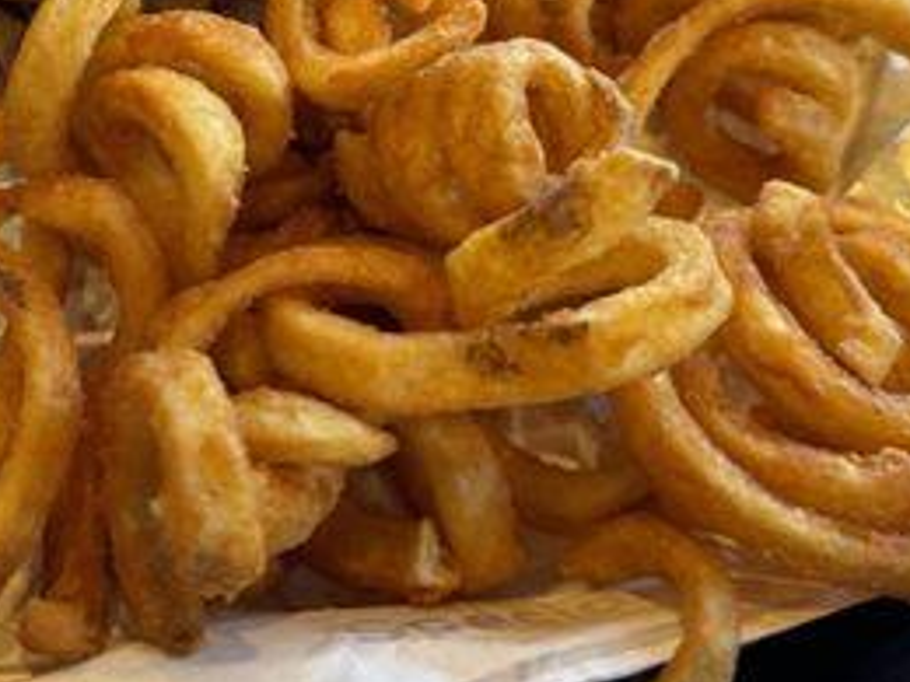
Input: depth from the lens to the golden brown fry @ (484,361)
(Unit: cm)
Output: That's 27.6cm.
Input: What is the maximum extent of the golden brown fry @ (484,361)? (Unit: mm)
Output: Somewhere around 76mm.
